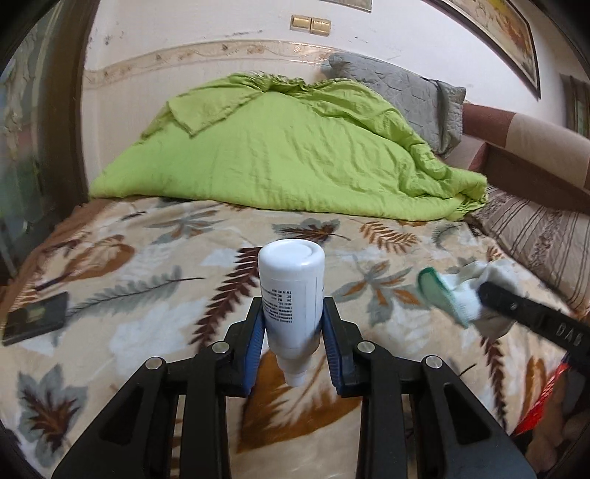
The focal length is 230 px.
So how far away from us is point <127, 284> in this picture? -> 10.2 in, roughly.
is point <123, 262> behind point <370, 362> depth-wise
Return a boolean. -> True
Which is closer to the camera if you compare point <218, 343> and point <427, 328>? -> Point <218, 343> sits closer.
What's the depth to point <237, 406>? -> Roughly 6.1 in.
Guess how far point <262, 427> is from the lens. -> About 5.5 in.
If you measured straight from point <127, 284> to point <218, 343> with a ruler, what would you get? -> ~11.0 in
